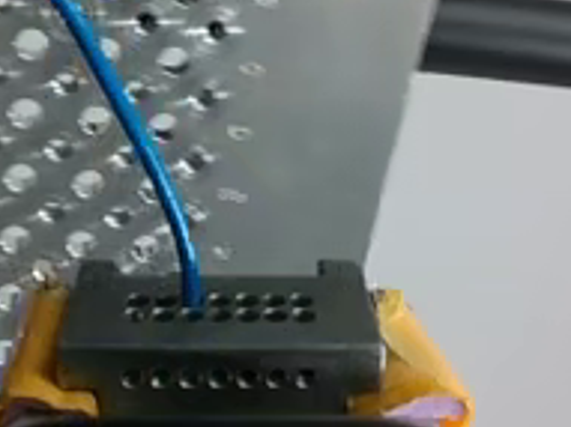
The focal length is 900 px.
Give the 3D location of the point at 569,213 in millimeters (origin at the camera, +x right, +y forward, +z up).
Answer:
(112, 369, 0)

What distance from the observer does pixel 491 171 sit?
0.349 meters

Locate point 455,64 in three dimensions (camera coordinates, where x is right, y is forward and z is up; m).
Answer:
(0.056, 0.304, 0.050)

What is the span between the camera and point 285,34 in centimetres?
25.7

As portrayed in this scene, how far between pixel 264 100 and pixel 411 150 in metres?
0.091

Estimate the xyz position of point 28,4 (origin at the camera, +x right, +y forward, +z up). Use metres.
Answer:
(-0.069, 0.237, 0.056)

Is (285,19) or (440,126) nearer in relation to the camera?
(285,19)

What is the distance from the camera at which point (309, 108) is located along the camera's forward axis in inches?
10.55

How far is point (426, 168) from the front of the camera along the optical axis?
0.342 meters

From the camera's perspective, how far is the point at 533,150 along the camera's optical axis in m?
0.349

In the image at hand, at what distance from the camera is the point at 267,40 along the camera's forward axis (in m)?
0.256

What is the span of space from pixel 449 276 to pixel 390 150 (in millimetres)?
103

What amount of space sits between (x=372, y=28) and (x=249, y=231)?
0.072m

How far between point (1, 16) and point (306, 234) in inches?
4.47

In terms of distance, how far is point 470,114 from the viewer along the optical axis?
0.334m

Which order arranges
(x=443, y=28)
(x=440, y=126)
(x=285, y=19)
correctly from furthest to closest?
(x=440, y=126) → (x=443, y=28) → (x=285, y=19)

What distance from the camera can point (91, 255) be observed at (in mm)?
272

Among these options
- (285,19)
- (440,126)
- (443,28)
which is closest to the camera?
(285,19)

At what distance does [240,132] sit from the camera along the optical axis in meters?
0.266

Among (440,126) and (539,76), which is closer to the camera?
(539,76)

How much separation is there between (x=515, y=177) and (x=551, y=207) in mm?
23

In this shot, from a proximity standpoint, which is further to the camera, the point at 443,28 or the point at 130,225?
the point at 443,28

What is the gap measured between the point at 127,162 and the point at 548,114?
16.6cm
